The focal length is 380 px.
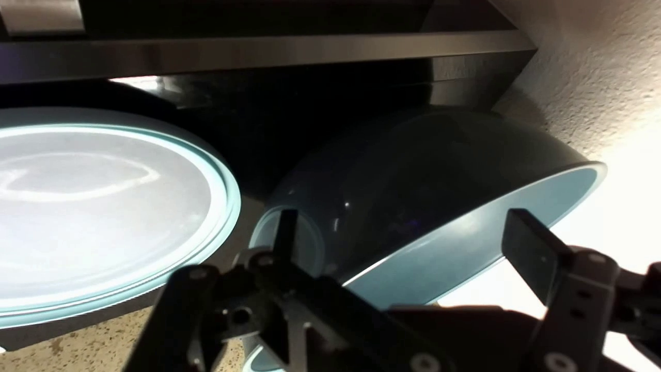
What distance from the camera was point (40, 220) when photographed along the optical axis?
230 mm

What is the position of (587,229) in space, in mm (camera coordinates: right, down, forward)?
(272, 46, 406)

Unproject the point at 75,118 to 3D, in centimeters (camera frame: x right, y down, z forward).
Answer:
(-12.0, -3.2, 17.7)

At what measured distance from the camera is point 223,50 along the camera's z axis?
0.213m

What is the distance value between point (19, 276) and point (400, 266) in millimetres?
342

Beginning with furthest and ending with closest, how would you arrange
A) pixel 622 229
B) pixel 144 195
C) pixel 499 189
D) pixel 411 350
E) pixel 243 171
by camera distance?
pixel 622 229 → pixel 243 171 → pixel 144 195 → pixel 499 189 → pixel 411 350

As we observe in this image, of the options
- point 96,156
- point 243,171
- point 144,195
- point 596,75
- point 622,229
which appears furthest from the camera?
point 622,229

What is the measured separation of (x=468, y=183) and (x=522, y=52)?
8.63 inches

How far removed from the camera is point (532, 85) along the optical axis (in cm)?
37.3

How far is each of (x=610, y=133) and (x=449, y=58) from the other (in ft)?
0.574

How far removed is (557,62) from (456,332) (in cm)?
34.7

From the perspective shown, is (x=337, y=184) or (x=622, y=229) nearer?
(x=337, y=184)

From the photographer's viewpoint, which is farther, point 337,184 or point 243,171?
point 243,171

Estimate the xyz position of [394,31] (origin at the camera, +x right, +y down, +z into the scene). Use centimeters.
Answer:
(4.5, -11.4, 27.8)

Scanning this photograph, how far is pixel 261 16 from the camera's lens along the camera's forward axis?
238 mm

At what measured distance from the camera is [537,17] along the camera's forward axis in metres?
0.340

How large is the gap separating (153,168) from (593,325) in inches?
9.15

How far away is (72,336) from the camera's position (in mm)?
411

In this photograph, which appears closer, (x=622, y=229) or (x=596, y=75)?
(x=596, y=75)

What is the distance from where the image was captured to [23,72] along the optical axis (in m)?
0.169

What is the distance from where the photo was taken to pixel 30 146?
7.13 inches

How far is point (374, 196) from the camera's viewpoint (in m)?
0.199
